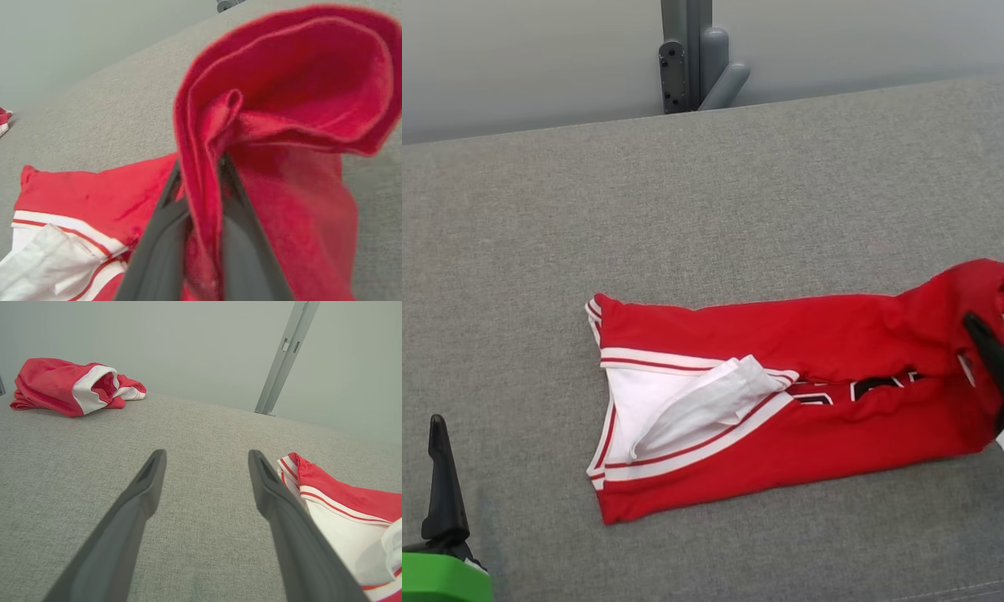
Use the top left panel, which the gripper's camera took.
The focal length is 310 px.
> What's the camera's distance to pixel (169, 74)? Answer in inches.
14.1 inches
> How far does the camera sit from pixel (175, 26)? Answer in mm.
694 millimeters
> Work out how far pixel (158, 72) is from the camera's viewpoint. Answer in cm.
37.4 centimeters
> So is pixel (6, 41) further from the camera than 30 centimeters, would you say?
Yes
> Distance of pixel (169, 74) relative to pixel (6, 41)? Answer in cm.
62.5 centimeters
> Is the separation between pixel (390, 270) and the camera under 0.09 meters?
No
